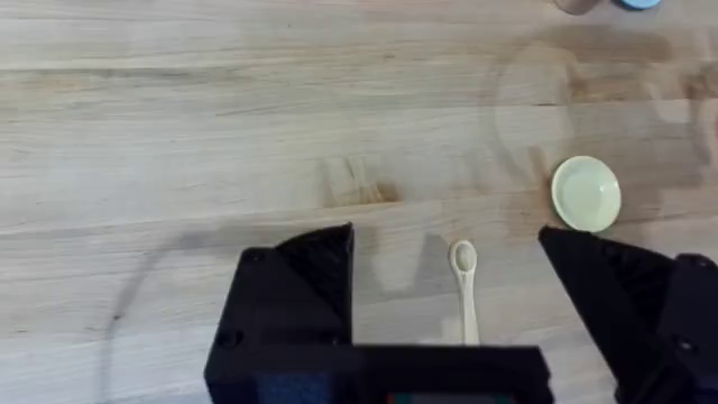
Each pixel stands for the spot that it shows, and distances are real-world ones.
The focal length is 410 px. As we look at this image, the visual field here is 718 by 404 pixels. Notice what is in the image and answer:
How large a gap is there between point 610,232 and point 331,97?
0.33 meters

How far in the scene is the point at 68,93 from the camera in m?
0.35

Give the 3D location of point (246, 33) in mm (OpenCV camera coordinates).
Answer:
(-103, -163, 386)

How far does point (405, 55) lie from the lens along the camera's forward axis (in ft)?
1.36

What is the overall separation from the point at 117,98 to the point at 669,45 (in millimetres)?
599

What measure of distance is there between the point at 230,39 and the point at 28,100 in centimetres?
17.5

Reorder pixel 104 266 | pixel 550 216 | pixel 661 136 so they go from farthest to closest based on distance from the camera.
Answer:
pixel 661 136
pixel 550 216
pixel 104 266

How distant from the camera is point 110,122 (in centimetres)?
35.2

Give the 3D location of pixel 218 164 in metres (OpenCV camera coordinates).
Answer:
(-0.123, -0.037, 0.364)

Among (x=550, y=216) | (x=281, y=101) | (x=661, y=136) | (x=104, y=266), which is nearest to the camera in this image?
(x=104, y=266)

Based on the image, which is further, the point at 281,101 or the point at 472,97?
the point at 472,97

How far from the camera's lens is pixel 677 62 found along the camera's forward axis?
0.48m

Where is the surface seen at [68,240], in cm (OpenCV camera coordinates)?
(-23.4, 2.8, 33.3)

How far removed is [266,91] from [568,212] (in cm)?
32.3

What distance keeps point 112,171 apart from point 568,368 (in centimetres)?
46.0

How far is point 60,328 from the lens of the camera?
323 mm

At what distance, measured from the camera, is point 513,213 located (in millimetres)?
413

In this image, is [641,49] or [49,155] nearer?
[49,155]

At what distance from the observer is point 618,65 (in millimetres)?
463

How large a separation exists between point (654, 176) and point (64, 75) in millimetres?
595

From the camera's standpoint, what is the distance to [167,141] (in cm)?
35.9

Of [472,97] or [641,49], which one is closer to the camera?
[472,97]

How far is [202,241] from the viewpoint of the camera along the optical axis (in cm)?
35.2
